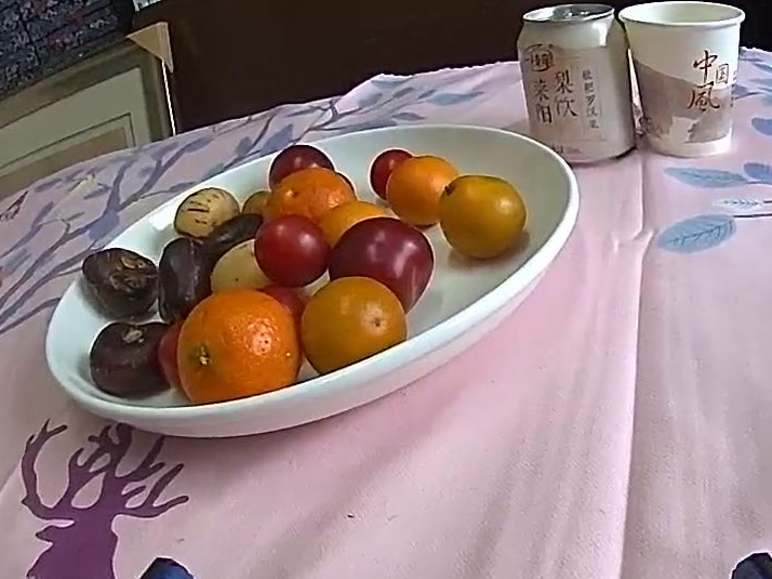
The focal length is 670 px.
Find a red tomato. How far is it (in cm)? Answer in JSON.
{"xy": [289, 241], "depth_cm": 25.2}
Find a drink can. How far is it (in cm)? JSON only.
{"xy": [571, 45], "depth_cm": 33.1}
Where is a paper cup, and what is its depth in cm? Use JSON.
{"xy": [679, 41], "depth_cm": 31.0}
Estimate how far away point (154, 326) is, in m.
0.26
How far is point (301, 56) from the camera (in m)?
1.08
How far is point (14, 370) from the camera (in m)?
0.31
